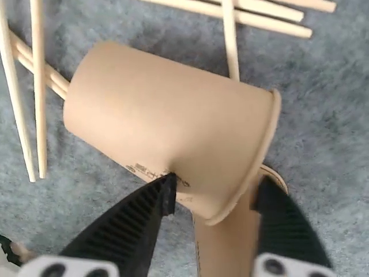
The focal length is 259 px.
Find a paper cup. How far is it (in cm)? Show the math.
Location: (167, 121)
Edges: (64, 105), (262, 162)
Size in the image = √((262 - 64)² + (162 - 105)²) = 206 px
Real size ≈ 9.7 cm
Depth = focal length × real size / size in the image = 259 × 9.7 / 206 = 12.2 cm
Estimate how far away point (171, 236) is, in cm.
22.0
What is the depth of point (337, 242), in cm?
21.2
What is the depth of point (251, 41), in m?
0.142
